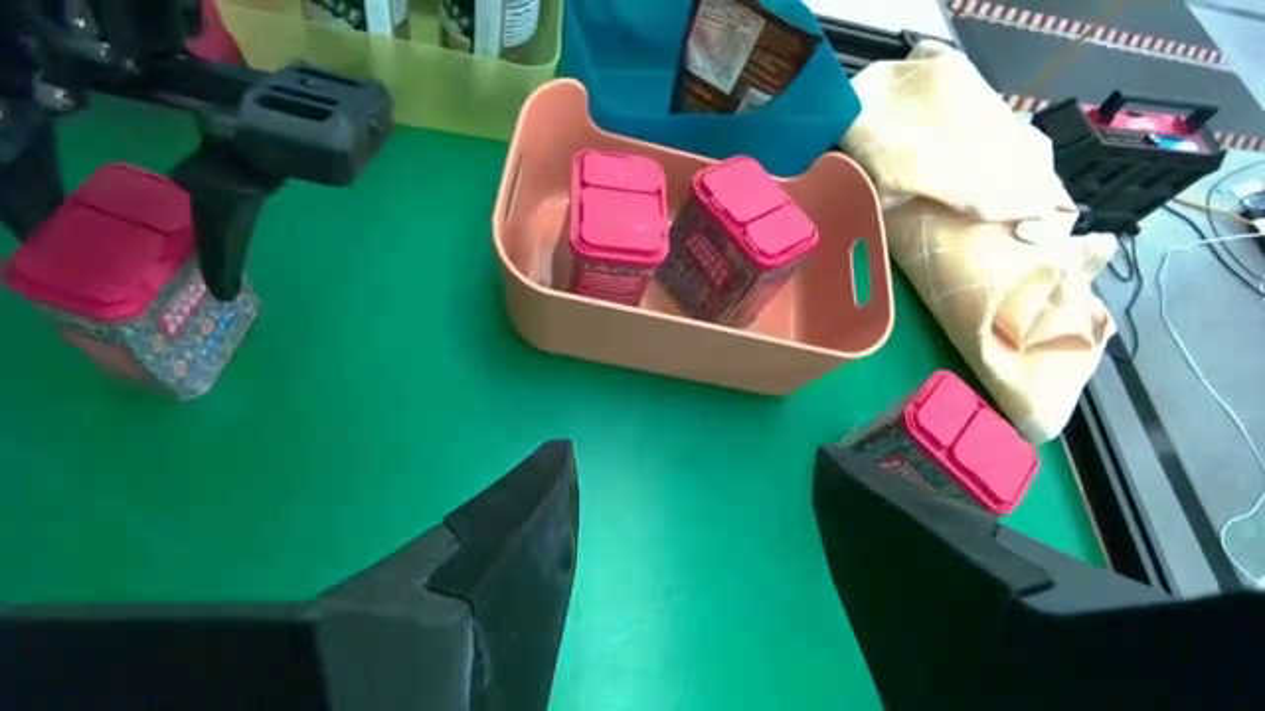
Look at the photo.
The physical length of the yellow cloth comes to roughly 28 cm.
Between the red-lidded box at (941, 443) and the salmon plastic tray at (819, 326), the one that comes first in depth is the red-lidded box.
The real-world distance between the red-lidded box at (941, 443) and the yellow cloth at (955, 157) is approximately 24 cm.
